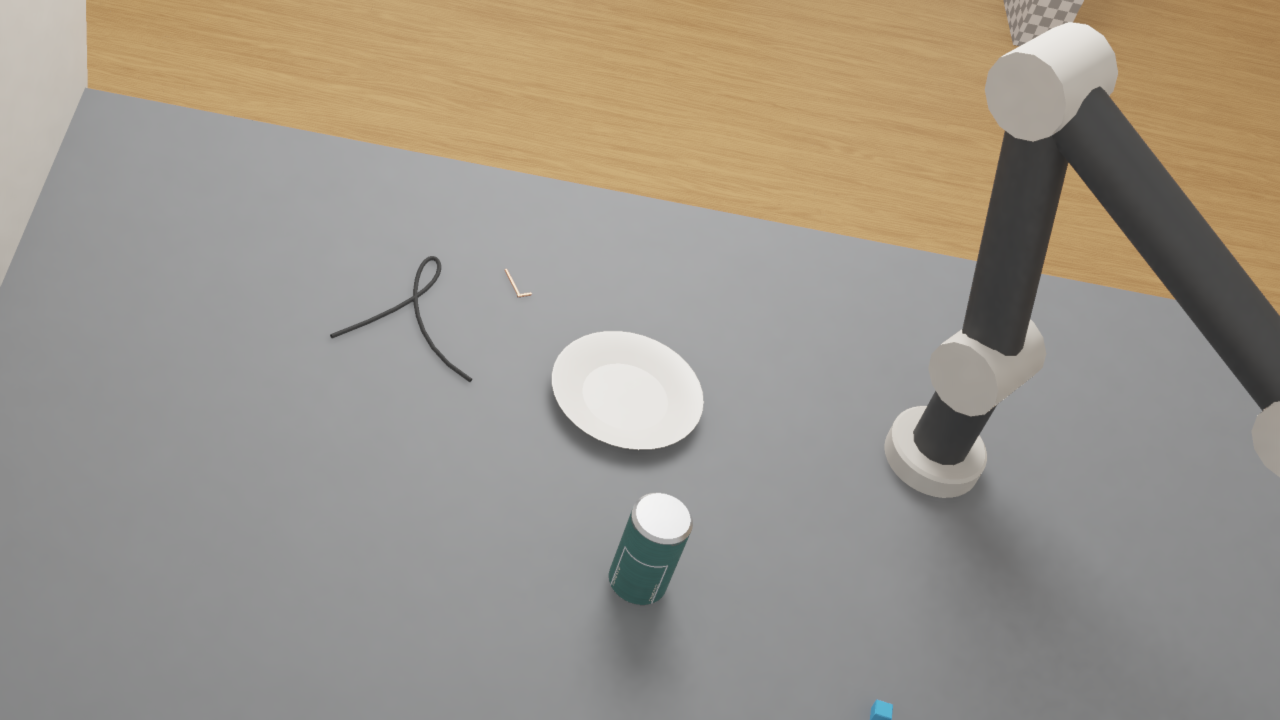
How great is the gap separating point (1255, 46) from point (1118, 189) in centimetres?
316.6

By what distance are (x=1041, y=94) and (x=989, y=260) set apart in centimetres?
22.0

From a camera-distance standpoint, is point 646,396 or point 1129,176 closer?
point 1129,176

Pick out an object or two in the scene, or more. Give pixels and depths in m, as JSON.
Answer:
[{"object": "can", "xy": [650, 548], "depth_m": 1.683}]

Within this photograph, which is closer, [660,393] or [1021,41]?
[660,393]

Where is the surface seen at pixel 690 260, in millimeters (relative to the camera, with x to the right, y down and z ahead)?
(67, -132, 2151)

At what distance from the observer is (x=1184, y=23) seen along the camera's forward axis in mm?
4472

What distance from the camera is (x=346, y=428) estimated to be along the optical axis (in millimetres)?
1832

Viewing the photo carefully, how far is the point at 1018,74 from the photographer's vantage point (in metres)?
1.620

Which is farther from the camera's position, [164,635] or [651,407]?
[651,407]

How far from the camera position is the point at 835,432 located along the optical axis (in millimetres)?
2002

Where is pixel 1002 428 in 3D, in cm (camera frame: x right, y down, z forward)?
(46.3, 8.7, 207.4)

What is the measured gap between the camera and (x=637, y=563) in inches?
67.22

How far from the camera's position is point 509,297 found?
202.9cm

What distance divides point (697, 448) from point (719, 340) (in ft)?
0.614

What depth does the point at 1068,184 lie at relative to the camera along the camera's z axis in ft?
12.616

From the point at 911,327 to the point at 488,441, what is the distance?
0.627 meters

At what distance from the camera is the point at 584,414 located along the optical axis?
1.914 m
